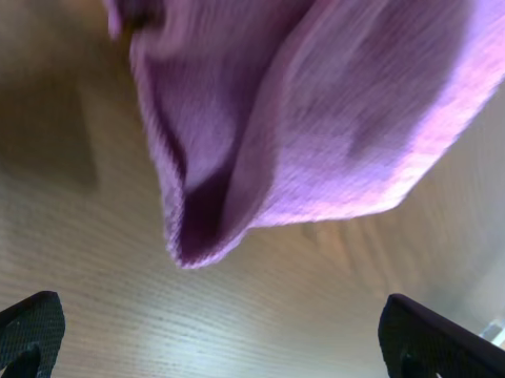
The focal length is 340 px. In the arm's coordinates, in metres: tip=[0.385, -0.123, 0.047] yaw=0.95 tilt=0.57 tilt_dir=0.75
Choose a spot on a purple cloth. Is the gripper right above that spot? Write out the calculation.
Purple cloth: at (312, 96)
Spot straight below the gripper: (179, 262)
Offset right in the image ≈ 0.050 m
Offset up in the image ≈ 0.047 m
Image right, in the arm's axes = (cos(yaw), sin(yaw)) = (cos(0.95), sin(0.95)) = (0.582, 0.813)
Image up, in the arm's axes = (-sin(yaw), cos(yaw)) = (-0.813, 0.582)
Move = offset right * image right + offset up * image up = 0.050 * (0.582, 0.813) + 0.047 * (-0.813, 0.582) = (-0.009, 0.068) m
New position = tip + move = (0.385, -0.123) + (-0.009, 0.068) = (0.376, -0.055) m
Distance to move = sqrt((-0.009)^2 + 0.068^2) = 0.069 m
Lined up (within 0.02 m)? 0.069 >= 0.02, so no
